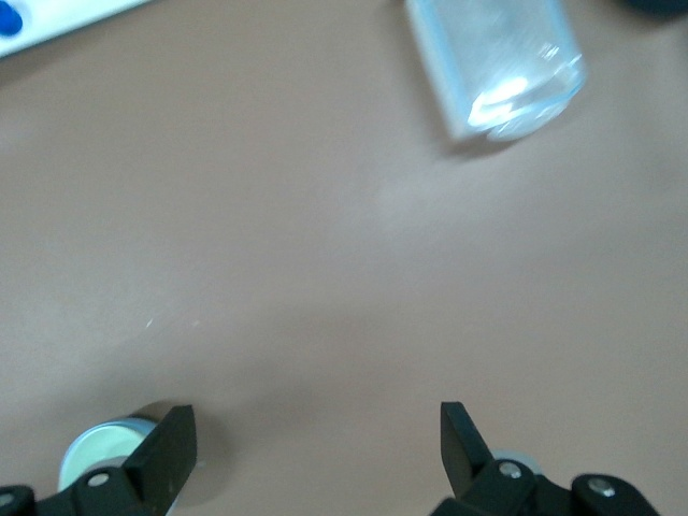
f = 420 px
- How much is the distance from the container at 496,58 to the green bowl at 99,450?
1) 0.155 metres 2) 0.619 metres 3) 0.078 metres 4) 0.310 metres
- 2)
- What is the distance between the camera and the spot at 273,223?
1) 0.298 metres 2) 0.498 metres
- 2)
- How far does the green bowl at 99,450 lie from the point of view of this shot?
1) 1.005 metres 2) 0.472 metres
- 2)
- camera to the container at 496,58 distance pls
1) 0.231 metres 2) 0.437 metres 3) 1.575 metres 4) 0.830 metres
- 2)
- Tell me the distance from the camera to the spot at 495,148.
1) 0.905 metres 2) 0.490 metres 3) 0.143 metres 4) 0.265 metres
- 2)
